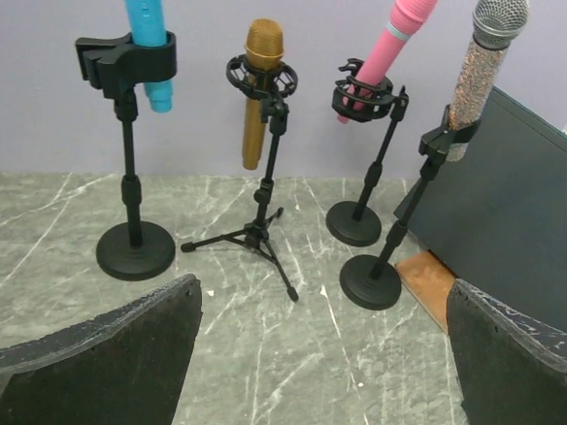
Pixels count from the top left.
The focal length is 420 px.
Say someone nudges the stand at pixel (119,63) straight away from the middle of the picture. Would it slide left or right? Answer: Left
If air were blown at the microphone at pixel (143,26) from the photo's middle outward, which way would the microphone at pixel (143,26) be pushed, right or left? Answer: Left
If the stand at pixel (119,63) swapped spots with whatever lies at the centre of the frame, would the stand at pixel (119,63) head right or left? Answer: Right
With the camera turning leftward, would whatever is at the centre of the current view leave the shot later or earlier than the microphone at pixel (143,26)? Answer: Earlier
